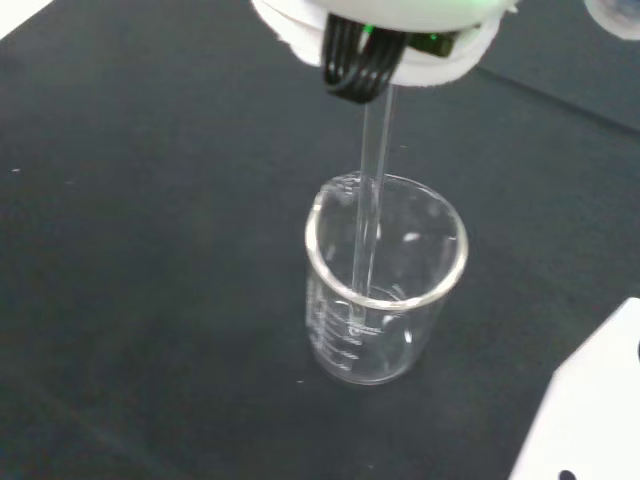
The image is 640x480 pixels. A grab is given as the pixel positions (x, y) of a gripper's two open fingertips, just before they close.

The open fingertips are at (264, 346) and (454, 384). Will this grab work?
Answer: No

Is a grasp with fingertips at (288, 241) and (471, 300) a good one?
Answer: Yes

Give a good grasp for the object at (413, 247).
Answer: [[285, 244], [474, 295]]

